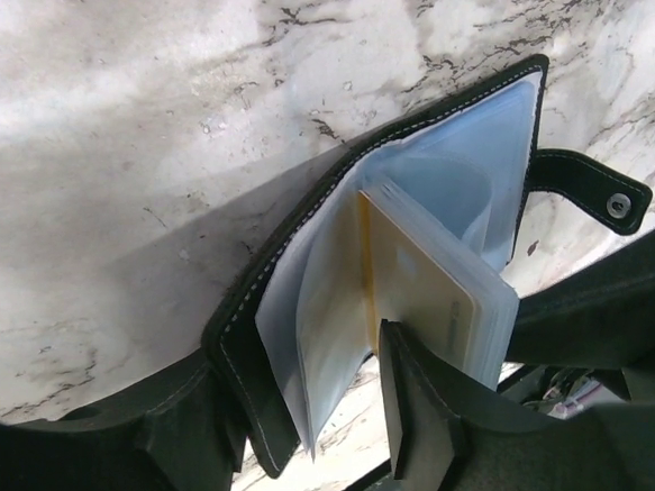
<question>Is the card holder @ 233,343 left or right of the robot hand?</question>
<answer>Left.</answer>
